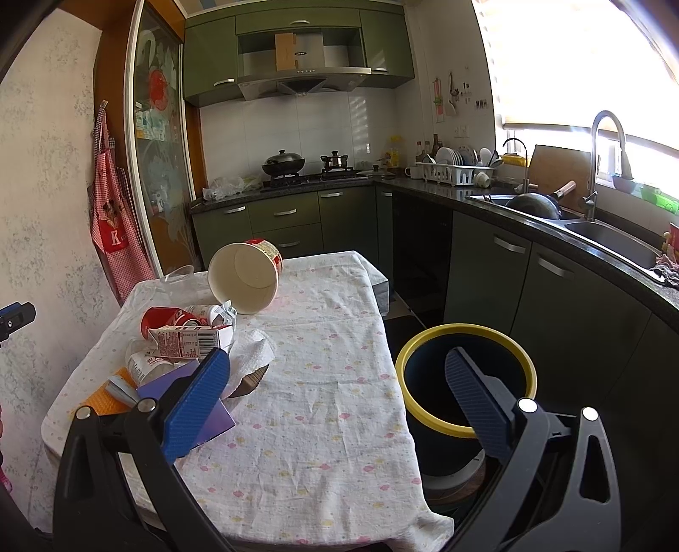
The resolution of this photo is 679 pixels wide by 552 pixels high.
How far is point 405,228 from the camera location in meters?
1.361

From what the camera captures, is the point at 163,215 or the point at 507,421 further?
the point at 163,215

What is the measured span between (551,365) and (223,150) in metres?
2.401

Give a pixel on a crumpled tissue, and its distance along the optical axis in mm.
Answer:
(253, 355), 278 mm

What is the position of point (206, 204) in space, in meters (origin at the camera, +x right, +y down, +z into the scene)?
(-0.863, -0.487, 1.536)

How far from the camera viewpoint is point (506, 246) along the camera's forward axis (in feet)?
2.103

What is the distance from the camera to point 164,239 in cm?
115.8

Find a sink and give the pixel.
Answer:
[611, 238]

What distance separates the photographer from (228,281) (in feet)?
1.530

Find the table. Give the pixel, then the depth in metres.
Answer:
[335, 382], 0.300 metres

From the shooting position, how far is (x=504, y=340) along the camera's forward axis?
38.0cm

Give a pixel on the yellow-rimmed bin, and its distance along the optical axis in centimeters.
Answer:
[426,382], 45.2 centimeters

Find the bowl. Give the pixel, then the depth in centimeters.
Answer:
[244, 278], 47.9 centimeters

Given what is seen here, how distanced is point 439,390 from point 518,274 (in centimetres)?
43.6

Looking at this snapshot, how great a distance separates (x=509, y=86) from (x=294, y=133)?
1637 mm

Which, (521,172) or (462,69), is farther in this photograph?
(462,69)

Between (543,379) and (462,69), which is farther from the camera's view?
(462,69)

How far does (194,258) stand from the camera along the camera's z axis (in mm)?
1575

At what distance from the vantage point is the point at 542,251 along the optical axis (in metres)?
0.521

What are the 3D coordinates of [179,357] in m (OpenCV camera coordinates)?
(-0.196, 0.100, 0.273)

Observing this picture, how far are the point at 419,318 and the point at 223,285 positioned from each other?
3.929 feet

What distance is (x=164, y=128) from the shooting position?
1.123m
